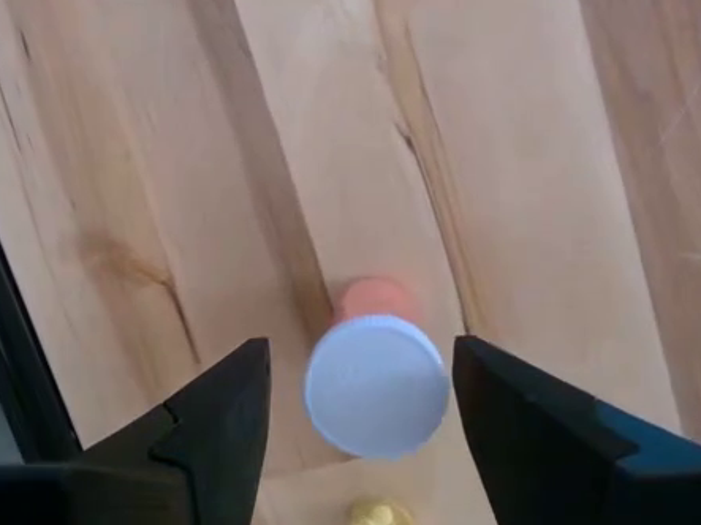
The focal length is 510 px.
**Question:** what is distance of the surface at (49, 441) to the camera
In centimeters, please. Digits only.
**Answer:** 15.9

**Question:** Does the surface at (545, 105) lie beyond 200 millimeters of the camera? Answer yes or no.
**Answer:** no

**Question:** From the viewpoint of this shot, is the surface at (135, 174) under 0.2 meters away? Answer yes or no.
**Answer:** yes

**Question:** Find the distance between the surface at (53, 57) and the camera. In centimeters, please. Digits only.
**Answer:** 14.2

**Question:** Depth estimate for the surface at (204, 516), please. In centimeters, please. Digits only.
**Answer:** 6.3

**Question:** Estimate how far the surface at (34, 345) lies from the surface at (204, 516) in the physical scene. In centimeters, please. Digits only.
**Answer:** 12.4

